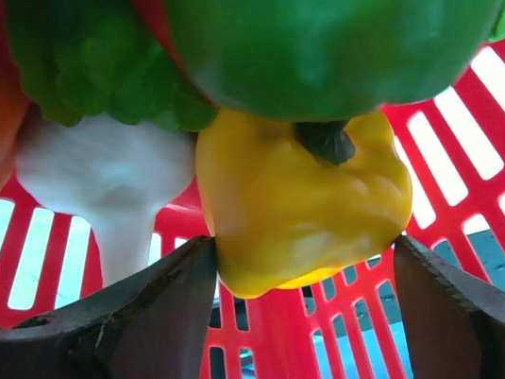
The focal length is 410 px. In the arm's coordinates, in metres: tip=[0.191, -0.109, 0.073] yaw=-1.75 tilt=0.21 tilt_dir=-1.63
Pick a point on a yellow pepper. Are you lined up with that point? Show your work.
Yellow pepper: pixel (305, 215)
Going straight down, the gripper lands at: (302, 243)
Error right in the image ≈ -0.001 m
Error up in the image ≈ 0.030 m
Image right, in the arm's axes = (cos(yaw), sin(yaw)) = (cos(-1.75), sin(-1.75)) = (-0.178, -0.984)
Image up, in the arm's axes = (-sin(yaw), cos(yaw)) = (0.984, -0.178)
Move = error right × image right + error up × image up = -0.001 × (-0.178, -0.984) + 0.030 × (0.984, -0.178) = (0.030, -0.004) m
Goal = tip + move = (0.191, -0.109) + (0.030, -0.004) = (0.221, -0.113) m
Length of the move = √(0.030² + (-0.004)²) = 0.030 m
Lined up (within 0.02 m)? 0.030 ≥ 0.02, so no
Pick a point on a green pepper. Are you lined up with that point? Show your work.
Green pepper: pixel (313, 42)
Going straight down, the gripper lands at: (302, 243)
Error right in the image ≈ -0.001 m
Error up in the image ≈ 0.087 m
Image right, in the arm's axes = (cos(yaw), sin(yaw)) = (cos(-1.75), sin(-1.75)) = (-0.178, -0.984)
Image up, in the arm's axes = (-sin(yaw), cos(yaw)) = (0.984, -0.178)
Move = error right × image right + error up × image up = -0.001 × (-0.178, -0.984) + 0.087 × (0.984, -0.178) = (0.086, -0.015) m
Goal = tip + move = (0.191, -0.109) + (0.086, -0.015) = (0.277, -0.124) m
Length of the move = √(0.086² + (-0.015)²) = 0.087 m
Lined up (within 0.02 m)? 0.087 ≥ 0.02, so no
